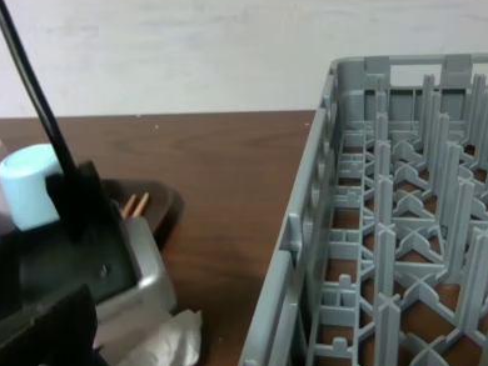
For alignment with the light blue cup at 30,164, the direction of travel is left.
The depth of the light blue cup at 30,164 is 13.5 in.
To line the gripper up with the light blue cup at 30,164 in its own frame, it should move 8.9 in left and 2.7 in down.
